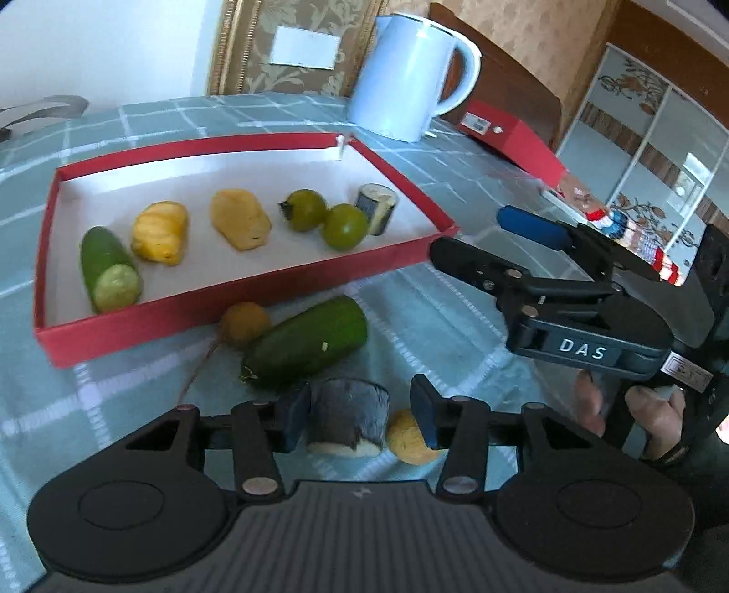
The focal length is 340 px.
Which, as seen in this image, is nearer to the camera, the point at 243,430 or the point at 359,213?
the point at 243,430

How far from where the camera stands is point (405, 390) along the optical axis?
19.8 centimetres

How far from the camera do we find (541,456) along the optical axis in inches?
2.55

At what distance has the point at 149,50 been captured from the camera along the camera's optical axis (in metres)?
0.43

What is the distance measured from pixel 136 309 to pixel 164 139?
0.991ft

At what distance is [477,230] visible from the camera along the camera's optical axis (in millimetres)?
384

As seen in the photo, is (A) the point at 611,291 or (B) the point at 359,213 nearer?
(A) the point at 611,291

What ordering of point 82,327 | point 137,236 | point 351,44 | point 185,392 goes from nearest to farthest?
point 82,327, point 185,392, point 137,236, point 351,44

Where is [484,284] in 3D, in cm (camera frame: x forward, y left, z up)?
(15.4, -5.8, 0.9)

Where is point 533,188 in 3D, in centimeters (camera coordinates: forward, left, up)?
(65.5, -38.1, 25.6)

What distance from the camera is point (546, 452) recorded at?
66 millimetres

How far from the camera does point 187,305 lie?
158 mm

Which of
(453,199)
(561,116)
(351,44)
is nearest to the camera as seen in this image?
(453,199)

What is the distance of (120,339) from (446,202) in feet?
1.27

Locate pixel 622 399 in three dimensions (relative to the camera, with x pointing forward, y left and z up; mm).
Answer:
(165, -167, -61)

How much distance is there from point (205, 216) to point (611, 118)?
366.3 cm

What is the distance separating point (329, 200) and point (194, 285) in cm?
16.7

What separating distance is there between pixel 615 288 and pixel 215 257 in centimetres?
24.8

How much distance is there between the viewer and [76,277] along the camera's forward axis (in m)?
0.17

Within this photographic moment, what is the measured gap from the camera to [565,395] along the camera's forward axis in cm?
23.5

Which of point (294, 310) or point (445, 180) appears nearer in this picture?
point (294, 310)

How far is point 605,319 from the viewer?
118 mm

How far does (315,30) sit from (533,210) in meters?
0.60
